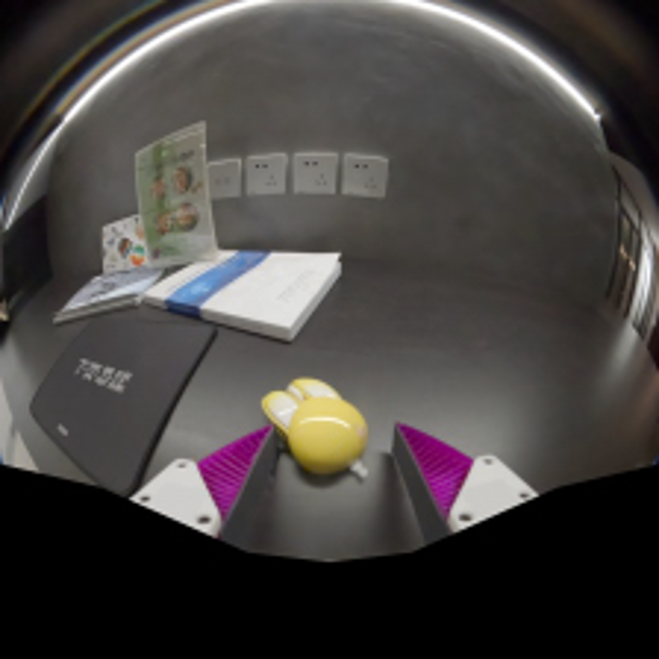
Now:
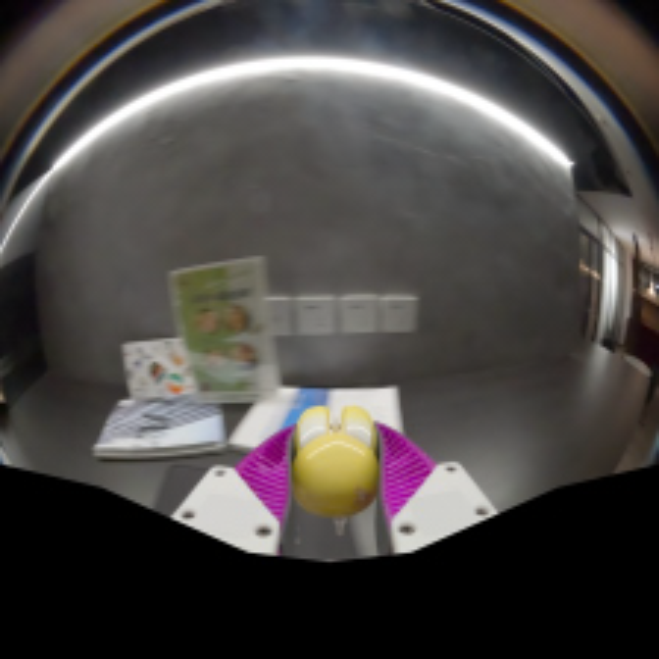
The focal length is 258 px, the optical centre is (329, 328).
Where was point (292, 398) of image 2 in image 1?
[227, 259]
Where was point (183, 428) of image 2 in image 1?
[123, 288]
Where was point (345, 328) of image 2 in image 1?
[298, 187]
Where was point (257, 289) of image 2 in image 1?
[199, 149]
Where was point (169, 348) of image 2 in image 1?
[136, 224]
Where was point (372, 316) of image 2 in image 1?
[330, 175]
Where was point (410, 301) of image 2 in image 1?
[377, 161]
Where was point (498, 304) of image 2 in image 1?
[506, 195]
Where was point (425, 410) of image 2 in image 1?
[378, 288]
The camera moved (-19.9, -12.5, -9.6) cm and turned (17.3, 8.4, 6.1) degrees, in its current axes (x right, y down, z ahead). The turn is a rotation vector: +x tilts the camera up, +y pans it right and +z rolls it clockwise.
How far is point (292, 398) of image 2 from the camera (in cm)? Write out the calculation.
In image 1: (227, 259)
Lens distortion: too large to triangulate
Estimated depth ≈ 55.2 cm
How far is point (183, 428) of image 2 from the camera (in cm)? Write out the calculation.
In image 1: (123, 288)
Lens distortion: too large to triangulate
Estimated depth ≈ 43.4 cm
